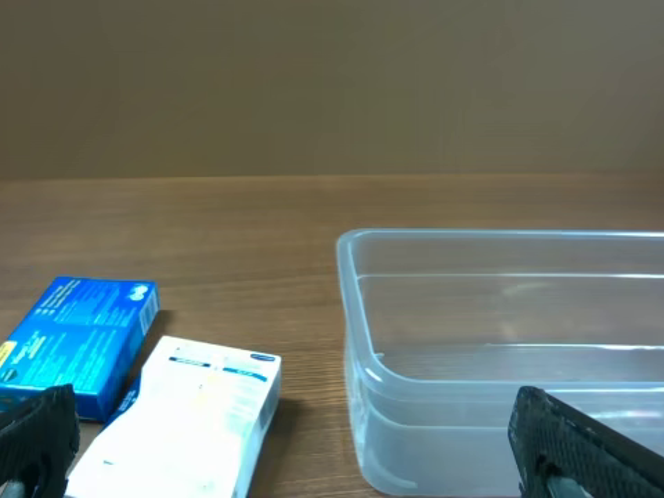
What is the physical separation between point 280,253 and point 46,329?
21.5 centimetres

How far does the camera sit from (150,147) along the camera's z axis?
561 millimetres

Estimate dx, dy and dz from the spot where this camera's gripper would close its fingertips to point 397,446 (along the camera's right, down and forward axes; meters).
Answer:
(0.039, 0.060, 0.121)

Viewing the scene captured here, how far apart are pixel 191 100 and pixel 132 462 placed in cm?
44.6

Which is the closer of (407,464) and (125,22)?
(407,464)

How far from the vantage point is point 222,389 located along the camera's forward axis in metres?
0.245

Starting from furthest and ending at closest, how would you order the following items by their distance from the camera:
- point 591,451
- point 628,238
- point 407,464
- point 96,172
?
point 96,172 → point 628,238 → point 407,464 → point 591,451

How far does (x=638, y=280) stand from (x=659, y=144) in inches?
18.14

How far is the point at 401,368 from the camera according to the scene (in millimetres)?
327

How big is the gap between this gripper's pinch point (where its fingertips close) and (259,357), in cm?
18.3

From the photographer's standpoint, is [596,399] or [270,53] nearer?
[596,399]

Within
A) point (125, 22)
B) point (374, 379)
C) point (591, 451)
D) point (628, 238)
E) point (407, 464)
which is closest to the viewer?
point (591, 451)

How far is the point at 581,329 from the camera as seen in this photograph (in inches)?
14.05

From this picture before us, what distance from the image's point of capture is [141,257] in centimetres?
42.2

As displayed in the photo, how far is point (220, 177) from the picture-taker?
0.596m

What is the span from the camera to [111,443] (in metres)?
0.212

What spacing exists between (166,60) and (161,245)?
0.751 feet

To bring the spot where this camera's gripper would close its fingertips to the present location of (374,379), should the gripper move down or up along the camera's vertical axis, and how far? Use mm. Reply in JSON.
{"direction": "down", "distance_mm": 22}

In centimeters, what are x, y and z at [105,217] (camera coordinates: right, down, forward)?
(-25.4, -3.5, 48.5)

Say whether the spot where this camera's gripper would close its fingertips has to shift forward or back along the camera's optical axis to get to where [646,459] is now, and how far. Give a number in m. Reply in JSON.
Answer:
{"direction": "back", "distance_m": 0.028}

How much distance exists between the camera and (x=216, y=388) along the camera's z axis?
0.803 feet

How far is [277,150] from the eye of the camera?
1.939 ft

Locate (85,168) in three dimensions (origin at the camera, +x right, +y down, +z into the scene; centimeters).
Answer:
(-32.3, -10.6, 56.2)

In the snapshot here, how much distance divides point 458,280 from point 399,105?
32.9 cm

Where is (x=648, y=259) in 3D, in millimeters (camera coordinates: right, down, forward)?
(217, 7, 324)

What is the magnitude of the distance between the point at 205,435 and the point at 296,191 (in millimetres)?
387

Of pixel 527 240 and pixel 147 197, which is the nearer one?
pixel 527 240
